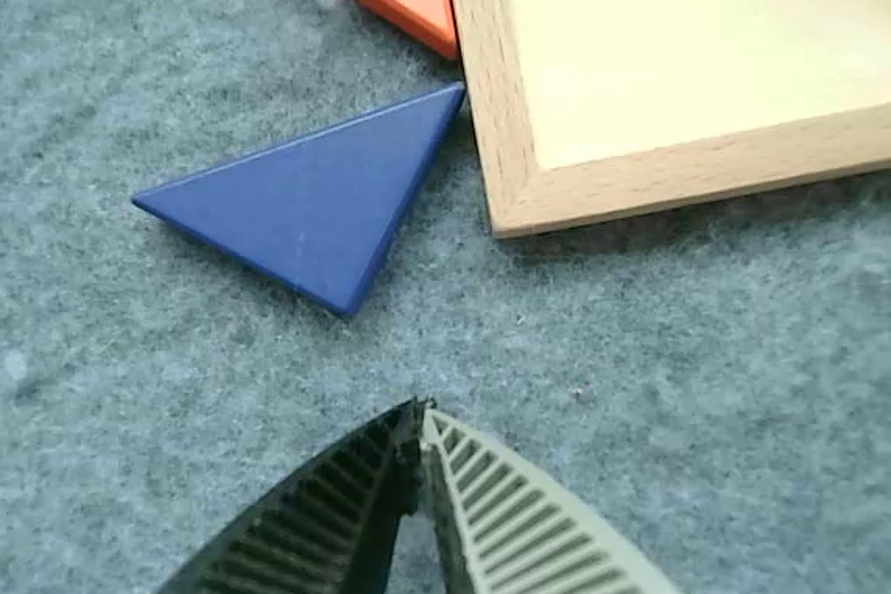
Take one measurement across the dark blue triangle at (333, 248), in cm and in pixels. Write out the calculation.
Physical span ≈ 3.3 cm
Edges: (296, 138), (355, 311)
Span in the image = sqrt((355 - 296)^2 + (311 - 138)^2) = 183 px
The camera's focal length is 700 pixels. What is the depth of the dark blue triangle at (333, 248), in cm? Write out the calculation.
Distance from the camera = focal length * physical span / span in the image = 700 * 3.3 / 183 = 12.6 cm
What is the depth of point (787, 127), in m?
0.12
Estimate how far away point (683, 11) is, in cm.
13.1
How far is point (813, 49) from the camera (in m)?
0.13
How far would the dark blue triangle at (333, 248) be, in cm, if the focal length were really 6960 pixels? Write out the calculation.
Distance from the camera = focal length * physical span / span in the image = 6960 * 3.3 / 183 = 125.5 cm
